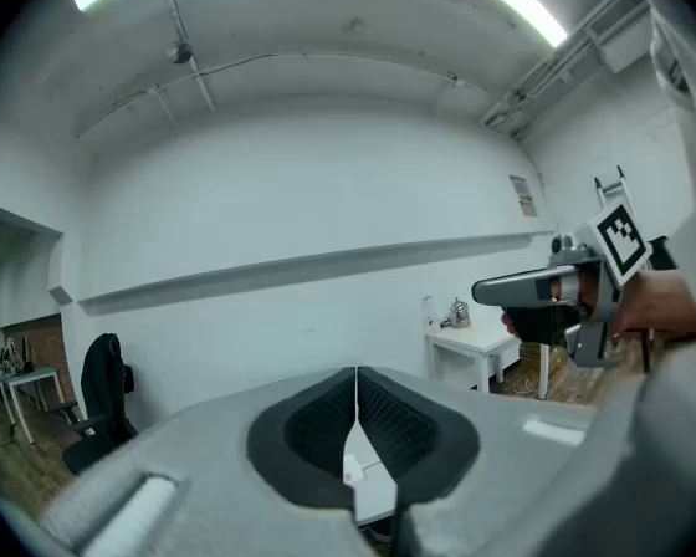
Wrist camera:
Operator: camera to the spot at column 328, row 133 distance pls
Reply in plain English.
Robot: The spot at column 328, row 133 sits about 4.2 feet away.
Operator: What's the range from the camera to the spot at column 426, row 219? Reply in plain English.
Robot: Roughly 4.3 feet from the viewpoint.
Operator: Which of these is closer to the viewer: the spot at column 206, row 174 or the spot at column 482, row 234? Reply in plain English.
Robot: The spot at column 206, row 174 is the nearer one.
Operator: What's the z-distance of the spot at column 438, row 158 from the camera? Reply in plain English.
Robot: That's 4.7 feet.
